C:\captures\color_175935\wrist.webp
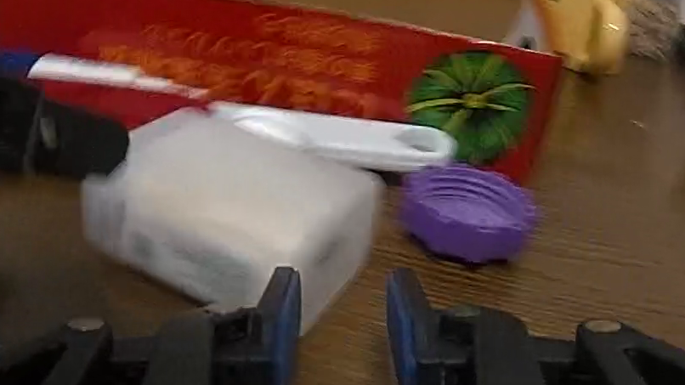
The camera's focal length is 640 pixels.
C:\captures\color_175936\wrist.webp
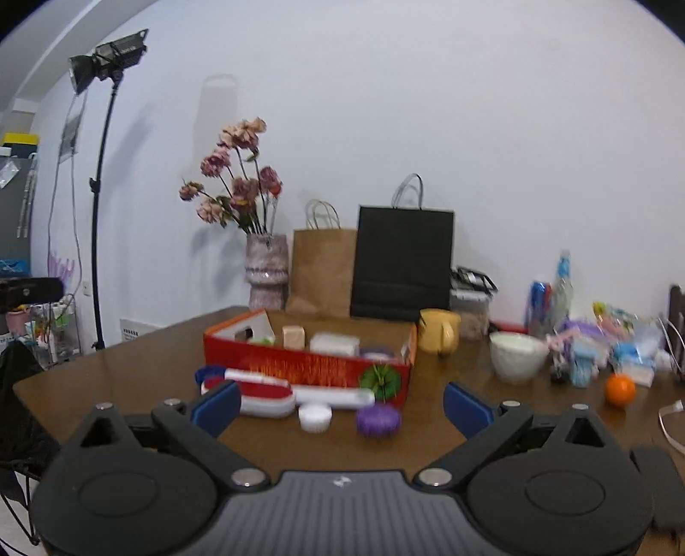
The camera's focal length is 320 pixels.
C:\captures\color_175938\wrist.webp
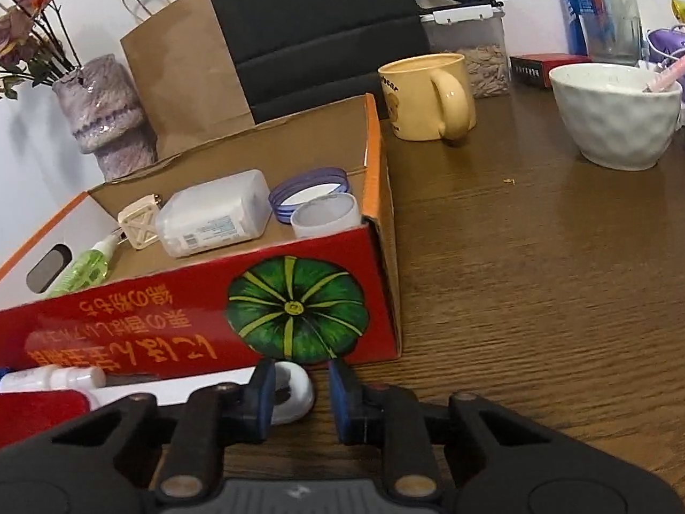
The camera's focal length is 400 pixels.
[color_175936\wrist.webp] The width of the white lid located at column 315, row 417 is 1.6 inches.
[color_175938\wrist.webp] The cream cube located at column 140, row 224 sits 14.6 inches from the camera.
